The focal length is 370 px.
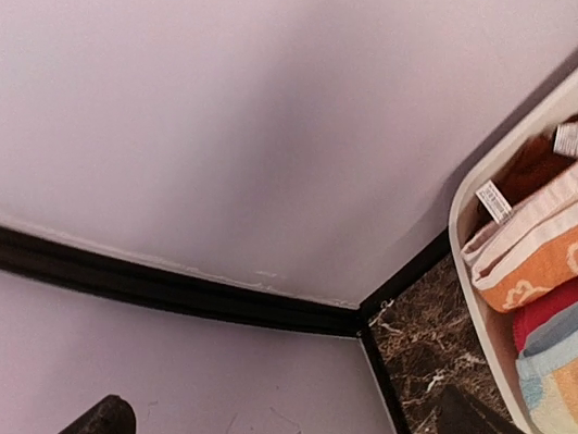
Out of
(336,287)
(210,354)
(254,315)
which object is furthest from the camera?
(336,287)

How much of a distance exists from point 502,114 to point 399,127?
4.48 inches

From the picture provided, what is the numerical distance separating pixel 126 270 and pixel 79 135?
143mm

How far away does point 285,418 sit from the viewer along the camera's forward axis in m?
0.345

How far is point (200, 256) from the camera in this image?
0.357 metres

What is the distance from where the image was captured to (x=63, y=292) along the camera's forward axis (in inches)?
11.54

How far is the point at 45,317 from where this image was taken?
26.5 cm

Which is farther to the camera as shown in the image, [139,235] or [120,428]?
[139,235]

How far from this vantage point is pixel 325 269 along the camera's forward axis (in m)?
0.422

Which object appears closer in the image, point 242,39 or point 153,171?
point 242,39

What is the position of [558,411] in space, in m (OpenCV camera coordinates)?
(0.171, 0.121, 0.169)

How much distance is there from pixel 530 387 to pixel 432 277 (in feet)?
0.707

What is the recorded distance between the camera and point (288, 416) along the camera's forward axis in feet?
1.145

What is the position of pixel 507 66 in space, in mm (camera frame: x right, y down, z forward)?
(192, -131, 271)

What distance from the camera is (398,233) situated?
0.400 meters

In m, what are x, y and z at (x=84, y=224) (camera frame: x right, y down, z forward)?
(-0.179, 0.006, 0.294)

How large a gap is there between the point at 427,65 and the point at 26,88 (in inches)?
11.45

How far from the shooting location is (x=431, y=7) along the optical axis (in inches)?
8.82

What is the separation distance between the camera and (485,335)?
257mm

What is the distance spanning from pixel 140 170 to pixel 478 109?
0.963 ft

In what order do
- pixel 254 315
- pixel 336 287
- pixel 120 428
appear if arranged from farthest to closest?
1. pixel 336 287
2. pixel 254 315
3. pixel 120 428

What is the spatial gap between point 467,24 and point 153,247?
332 mm

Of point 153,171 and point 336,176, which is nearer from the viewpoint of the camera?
point 153,171
